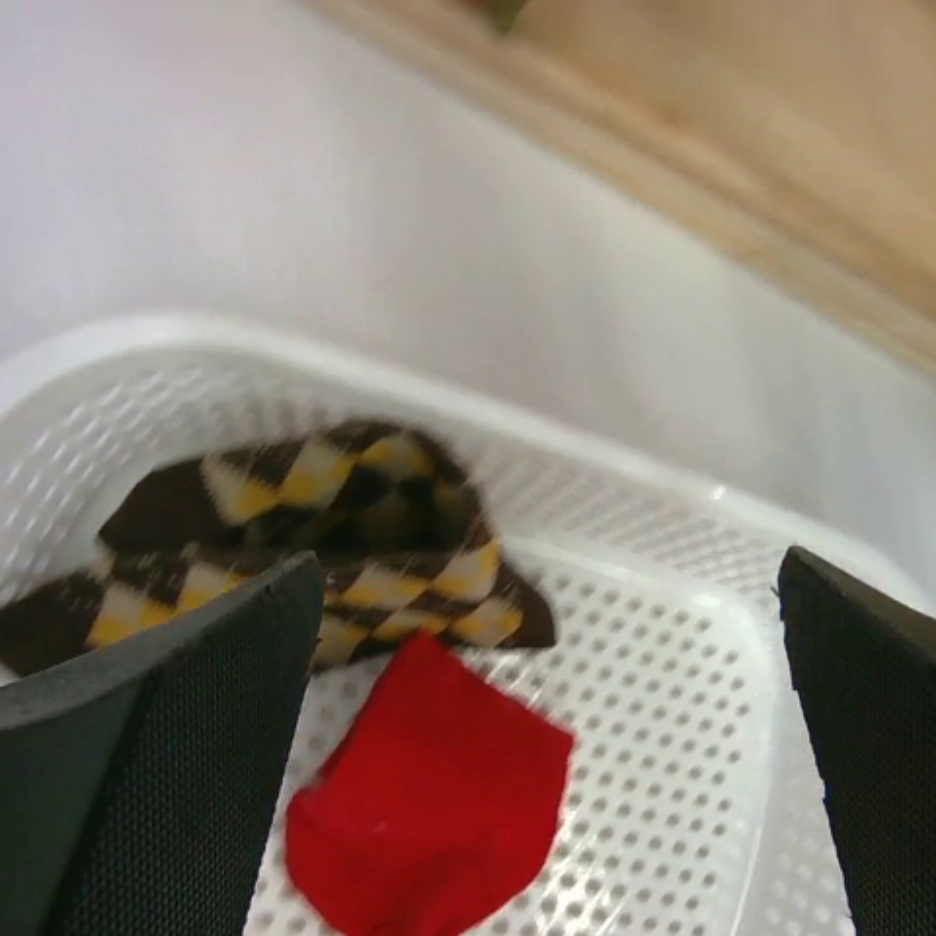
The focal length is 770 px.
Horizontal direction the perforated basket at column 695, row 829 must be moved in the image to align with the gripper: left.
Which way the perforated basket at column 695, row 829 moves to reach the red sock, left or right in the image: left.
